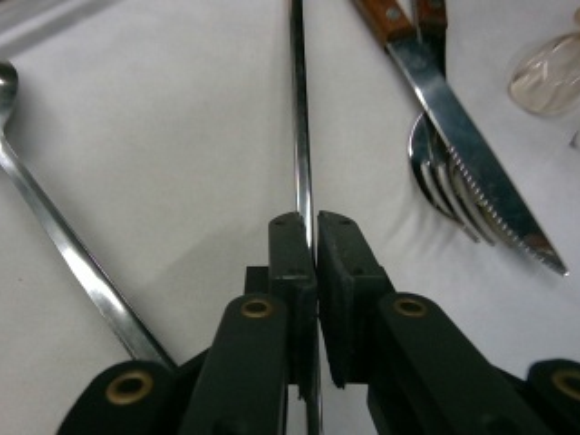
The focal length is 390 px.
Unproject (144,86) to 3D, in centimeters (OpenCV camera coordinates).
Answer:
(-5.5, -5.0, 14.6)

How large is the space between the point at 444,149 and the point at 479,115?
1.17 inches

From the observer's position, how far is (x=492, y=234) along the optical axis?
5.47 inches

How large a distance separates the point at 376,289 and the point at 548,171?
0.125 metres

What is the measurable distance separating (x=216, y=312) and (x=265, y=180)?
0.158ft

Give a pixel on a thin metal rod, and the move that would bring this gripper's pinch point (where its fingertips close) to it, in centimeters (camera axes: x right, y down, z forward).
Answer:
[298,109], offset (-0.4, -4.7, 3.4)

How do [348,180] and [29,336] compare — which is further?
[348,180]

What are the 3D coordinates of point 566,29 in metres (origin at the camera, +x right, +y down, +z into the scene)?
(0.132, -0.090, 0.191)

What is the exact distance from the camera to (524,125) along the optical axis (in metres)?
0.163

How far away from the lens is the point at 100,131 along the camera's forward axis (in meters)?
0.136

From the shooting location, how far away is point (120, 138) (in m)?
0.136

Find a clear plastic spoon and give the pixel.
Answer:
(546, 77)

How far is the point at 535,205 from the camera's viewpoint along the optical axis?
0.149 m

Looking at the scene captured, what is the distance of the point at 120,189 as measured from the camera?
129mm

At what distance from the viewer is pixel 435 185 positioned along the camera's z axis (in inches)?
5.62

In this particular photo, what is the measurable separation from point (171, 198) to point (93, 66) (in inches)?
2.56

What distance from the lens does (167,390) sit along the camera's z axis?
0.170 feet

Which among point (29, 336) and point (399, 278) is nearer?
point (29, 336)
